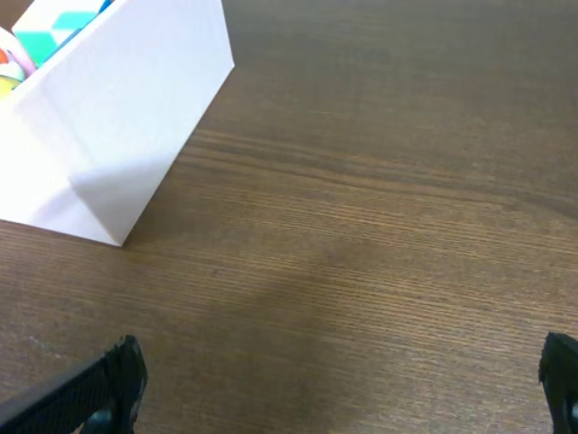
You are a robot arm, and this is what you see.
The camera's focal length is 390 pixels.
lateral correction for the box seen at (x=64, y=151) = left
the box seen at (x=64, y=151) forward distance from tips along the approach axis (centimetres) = 10
